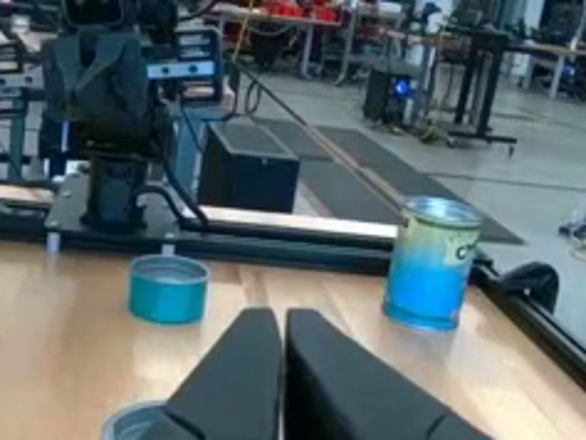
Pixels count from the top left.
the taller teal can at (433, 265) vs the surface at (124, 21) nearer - the surface at (124, 21)
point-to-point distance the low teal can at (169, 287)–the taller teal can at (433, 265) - 8.8 inches
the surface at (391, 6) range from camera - 203.6 inches
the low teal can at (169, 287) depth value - 23.9 inches
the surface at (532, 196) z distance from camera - 199.0 inches
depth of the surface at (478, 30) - 204.5 inches
